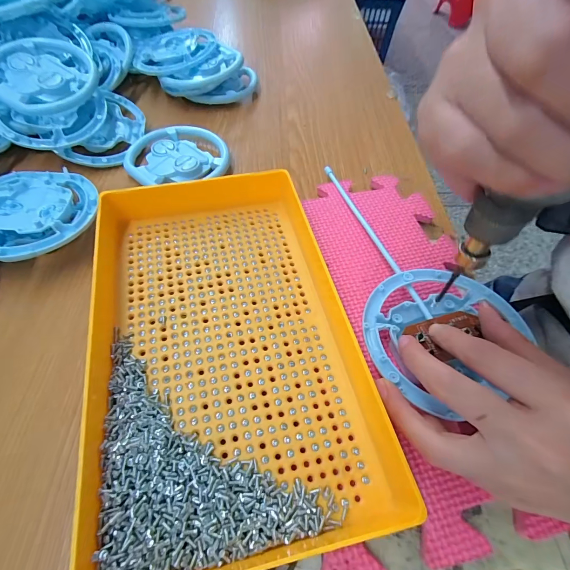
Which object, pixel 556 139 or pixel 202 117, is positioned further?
pixel 202 117

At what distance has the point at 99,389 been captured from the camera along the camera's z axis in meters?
0.17

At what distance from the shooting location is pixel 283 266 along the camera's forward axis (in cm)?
23.9

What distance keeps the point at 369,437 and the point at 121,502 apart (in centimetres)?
12.9

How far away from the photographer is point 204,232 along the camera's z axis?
0.26 metres

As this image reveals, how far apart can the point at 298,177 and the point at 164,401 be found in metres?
0.25

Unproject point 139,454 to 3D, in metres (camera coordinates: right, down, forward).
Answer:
(-0.075, 0.088, 0.151)

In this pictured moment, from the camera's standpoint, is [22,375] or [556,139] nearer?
[556,139]

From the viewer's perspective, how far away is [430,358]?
171mm

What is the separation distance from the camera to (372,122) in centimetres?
40.1

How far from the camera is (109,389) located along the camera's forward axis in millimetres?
171

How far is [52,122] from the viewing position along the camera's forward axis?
0.984 feet

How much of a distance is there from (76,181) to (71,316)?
13.1 cm

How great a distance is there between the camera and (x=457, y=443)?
148mm

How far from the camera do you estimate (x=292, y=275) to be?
0.23 m

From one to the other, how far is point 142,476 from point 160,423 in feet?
0.09

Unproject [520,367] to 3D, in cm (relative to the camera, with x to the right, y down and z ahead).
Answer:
(11.0, 3.9, 15.0)

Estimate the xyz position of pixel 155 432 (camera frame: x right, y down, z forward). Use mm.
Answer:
(-70, 80, 160)

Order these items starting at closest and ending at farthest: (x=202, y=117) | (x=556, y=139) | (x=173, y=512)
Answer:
(x=556, y=139), (x=173, y=512), (x=202, y=117)

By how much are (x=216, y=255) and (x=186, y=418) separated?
0.12 m

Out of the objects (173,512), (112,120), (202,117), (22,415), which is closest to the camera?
(173,512)

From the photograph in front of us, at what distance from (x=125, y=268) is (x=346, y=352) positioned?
6.75 inches
